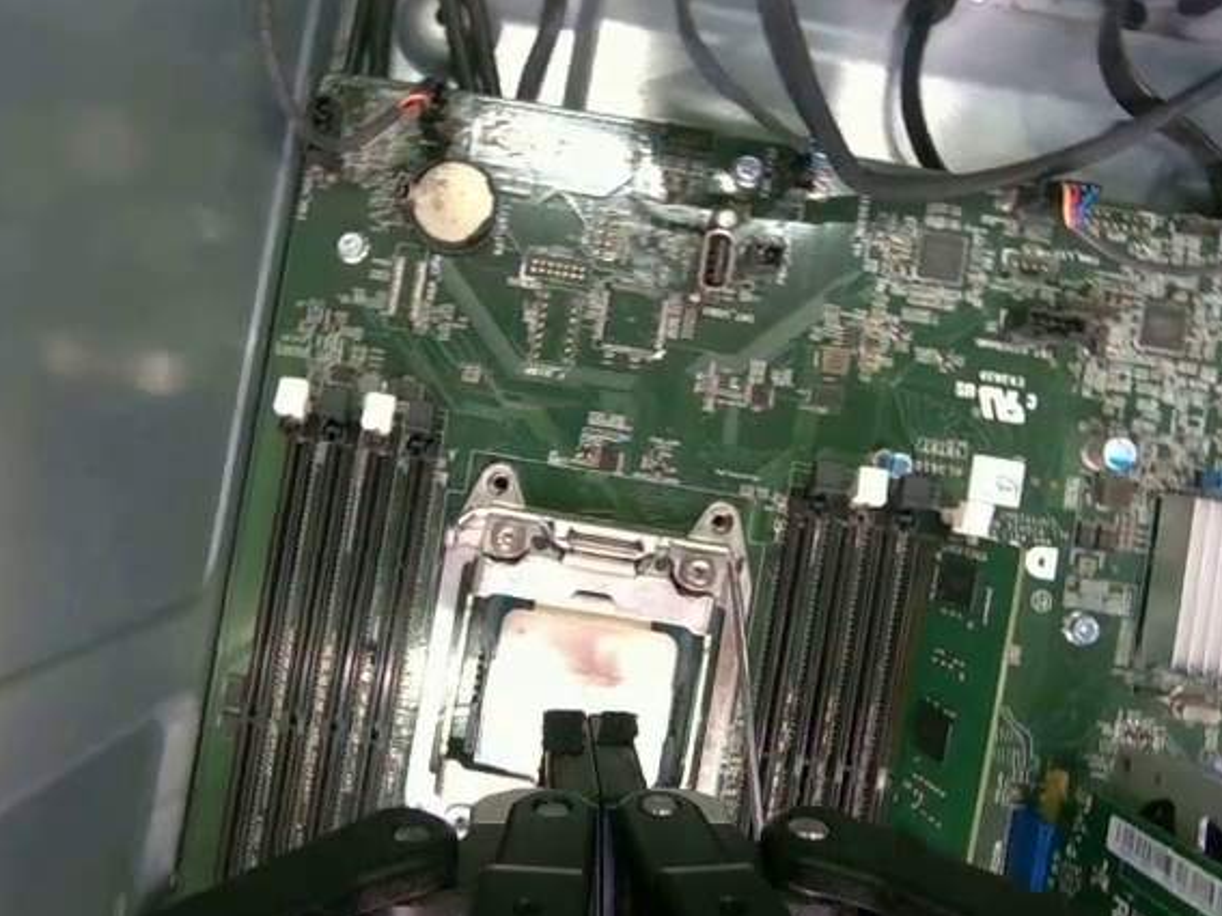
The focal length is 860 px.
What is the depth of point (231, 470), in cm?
20.6
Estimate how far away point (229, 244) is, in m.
0.187
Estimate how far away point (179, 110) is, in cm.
15.5
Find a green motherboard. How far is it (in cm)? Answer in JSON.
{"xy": [951, 419], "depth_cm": 21.2}
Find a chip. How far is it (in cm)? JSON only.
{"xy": [942, 253], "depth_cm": 21.3}
